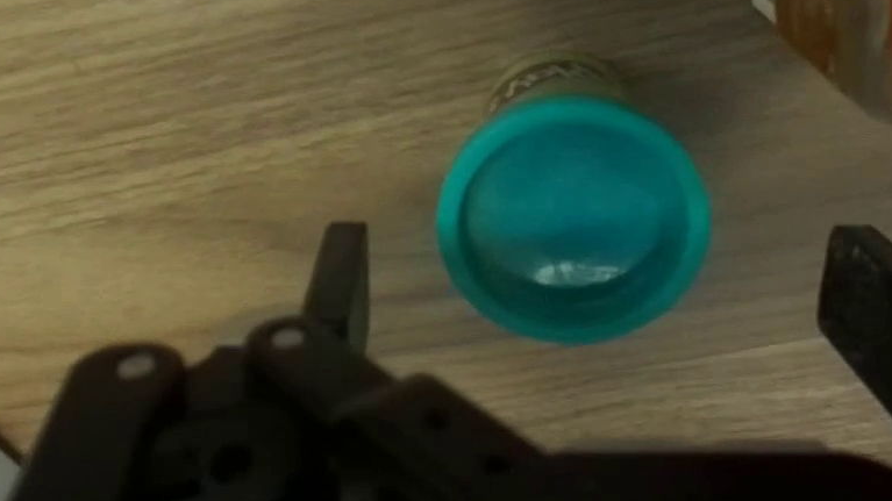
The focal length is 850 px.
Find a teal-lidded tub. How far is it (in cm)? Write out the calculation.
Pixel: (573, 217)
Endpoints: (480, 127), (664, 314)
Apparent size = √((664 − 480)² + (314 − 127)²) = 262 px
Physical size ≈ 5.1 cm
Depth = focal length × physical size ÷ apparent size = 850 × 5.1 ÷ 262 = 16.5 cm
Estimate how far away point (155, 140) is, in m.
0.22
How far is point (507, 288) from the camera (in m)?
0.17
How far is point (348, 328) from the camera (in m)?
0.13
